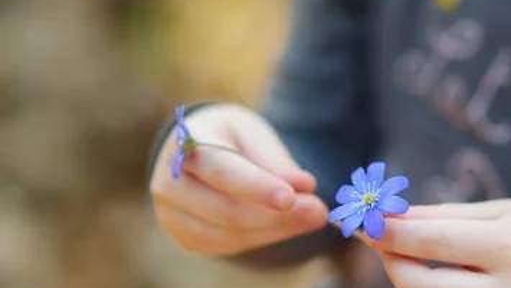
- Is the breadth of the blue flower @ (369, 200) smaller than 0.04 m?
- Yes.
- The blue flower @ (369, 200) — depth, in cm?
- Close to 53.3 cm.
